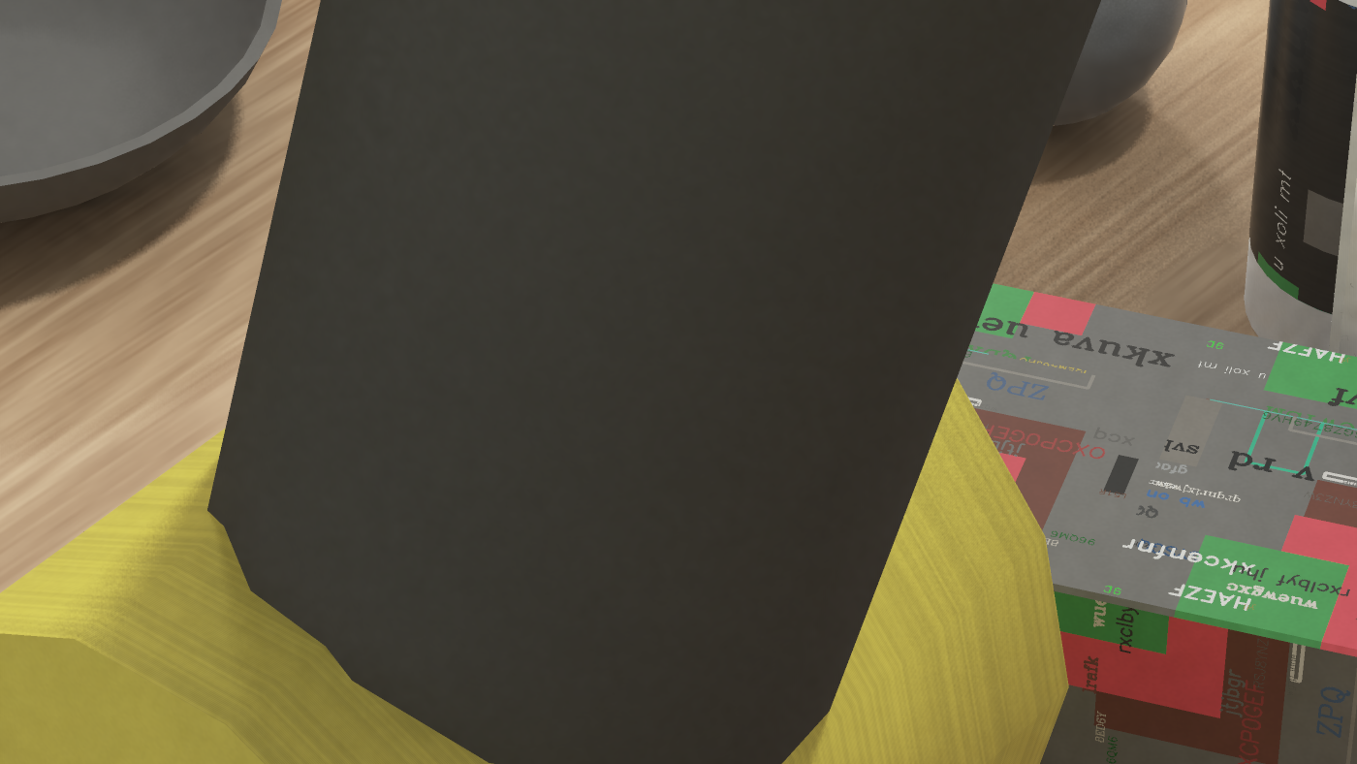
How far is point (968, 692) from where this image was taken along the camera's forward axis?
0.652 m

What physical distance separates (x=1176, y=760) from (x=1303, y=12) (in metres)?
0.159

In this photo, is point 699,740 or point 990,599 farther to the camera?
point 990,599

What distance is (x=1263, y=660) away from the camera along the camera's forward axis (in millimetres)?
759

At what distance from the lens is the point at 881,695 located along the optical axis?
0.636 meters

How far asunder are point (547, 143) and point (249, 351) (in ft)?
0.273

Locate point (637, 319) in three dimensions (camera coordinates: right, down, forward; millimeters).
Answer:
(-4, -7, 537)

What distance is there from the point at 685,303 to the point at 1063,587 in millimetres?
239

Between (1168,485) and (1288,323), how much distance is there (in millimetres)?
135

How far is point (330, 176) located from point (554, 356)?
35 millimetres

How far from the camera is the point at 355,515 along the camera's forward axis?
578mm

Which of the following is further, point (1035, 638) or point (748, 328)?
point (1035, 638)

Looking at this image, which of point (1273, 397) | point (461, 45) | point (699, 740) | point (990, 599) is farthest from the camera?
point (1273, 397)

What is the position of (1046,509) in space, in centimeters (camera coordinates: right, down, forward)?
(5.8, 2.0, 77.8)

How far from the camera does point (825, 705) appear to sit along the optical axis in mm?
625

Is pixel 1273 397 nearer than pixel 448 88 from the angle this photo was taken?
No

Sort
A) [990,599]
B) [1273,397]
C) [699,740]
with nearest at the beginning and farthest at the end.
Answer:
[699,740] < [990,599] < [1273,397]

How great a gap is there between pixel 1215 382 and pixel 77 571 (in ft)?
0.815

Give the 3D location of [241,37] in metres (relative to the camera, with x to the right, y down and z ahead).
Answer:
(-0.085, -0.067, 0.963)

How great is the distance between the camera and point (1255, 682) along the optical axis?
2.499ft

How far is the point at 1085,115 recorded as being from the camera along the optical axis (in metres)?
0.958

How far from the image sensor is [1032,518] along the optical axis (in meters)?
0.657

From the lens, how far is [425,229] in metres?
0.543
